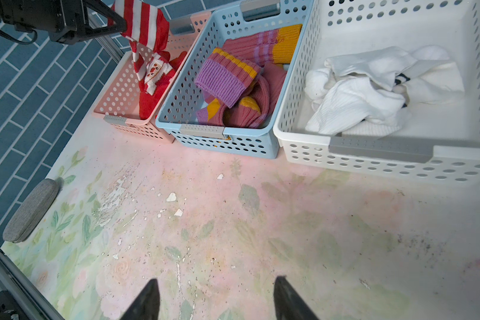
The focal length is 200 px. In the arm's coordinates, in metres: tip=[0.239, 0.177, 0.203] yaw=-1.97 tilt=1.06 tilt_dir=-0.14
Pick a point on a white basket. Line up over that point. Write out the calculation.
White basket: at (442, 148)
Going straight down, the gripper lands at: (277, 296)
Error right in the image ≈ 0.170 m
Error up in the image ≈ 0.103 m
Image right, in the arm's axes = (cos(yaw), sin(yaw)) = (cos(-1.97), sin(-1.97)) = (-0.389, -0.921)
Image up, in the arm's axes = (-sin(yaw), cos(yaw)) = (0.921, -0.389)
Move = error right × image right + error up × image up = 0.170 × (-0.389, -0.921) + 0.103 × (0.921, -0.389) = (0.029, -0.197) m
New position = tip + move = (0.239, 0.177) + (0.029, -0.197) = (0.268, -0.020) m
Length of the move = √(0.029² + (-0.197)²) = 0.199 m
Lined up before the move (within 0.02 m)? 0.199 ≥ 0.02, so no
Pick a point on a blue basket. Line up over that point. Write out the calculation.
Blue basket: at (173, 124)
Going straight down, the gripper lands at: (277, 296)
Error right in the image ≈ -0.118 m
Error up in the image ≈ 0.227 m
Image right, in the arm's axes = (cos(yaw), sin(yaw)) = (cos(-1.97), sin(-1.97)) = (-0.389, -0.921)
Image up, in the arm's axes = (-sin(yaw), cos(yaw)) = (0.921, -0.389)
Move = error right × image right + error up × image up = -0.118 × (-0.389, -0.921) + 0.227 × (0.921, -0.389) = (0.255, 0.020) m
New position = tip + move = (0.239, 0.177) + (0.255, 0.020) = (0.494, 0.197) m
Length of the move = √(0.255² + 0.020²) = 0.256 m
Lined up before the move (within 0.02 m)? 0.256 ≥ 0.02, so no
